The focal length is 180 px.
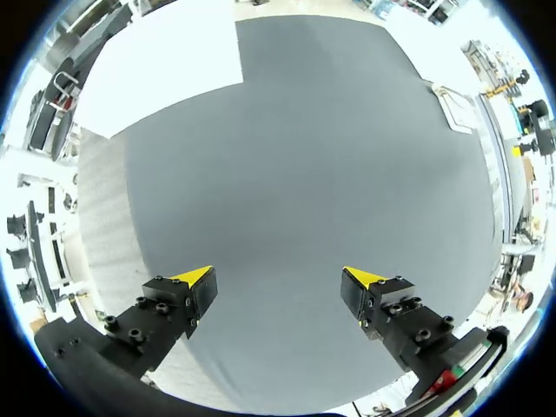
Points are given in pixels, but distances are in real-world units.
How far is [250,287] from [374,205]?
0.28 metres

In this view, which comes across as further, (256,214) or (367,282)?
(256,214)

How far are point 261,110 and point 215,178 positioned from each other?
0.518ft

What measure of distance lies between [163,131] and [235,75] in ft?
0.65

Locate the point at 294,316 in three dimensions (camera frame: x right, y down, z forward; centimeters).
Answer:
(3.2, 21.1, 30.9)

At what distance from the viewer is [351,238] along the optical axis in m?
0.32

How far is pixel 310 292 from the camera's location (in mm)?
313

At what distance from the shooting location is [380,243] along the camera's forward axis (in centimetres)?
32.2

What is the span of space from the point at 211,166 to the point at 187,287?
277 millimetres

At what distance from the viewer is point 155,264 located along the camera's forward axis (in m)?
0.30

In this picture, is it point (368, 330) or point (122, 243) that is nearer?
point (368, 330)

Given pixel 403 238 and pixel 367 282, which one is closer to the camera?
pixel 367 282

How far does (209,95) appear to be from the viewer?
31.9 centimetres

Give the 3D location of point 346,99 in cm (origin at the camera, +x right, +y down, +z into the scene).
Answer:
(15.0, -23.6, 33.3)

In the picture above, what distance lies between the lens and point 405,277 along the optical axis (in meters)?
0.32

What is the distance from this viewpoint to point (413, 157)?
33.5 centimetres

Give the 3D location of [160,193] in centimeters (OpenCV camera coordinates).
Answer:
(-23.1, -2.8, 30.9)

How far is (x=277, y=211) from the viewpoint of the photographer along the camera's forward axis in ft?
1.04

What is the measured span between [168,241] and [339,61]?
0.57 m

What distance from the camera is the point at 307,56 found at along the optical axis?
0.34 metres

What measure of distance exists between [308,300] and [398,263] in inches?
8.20
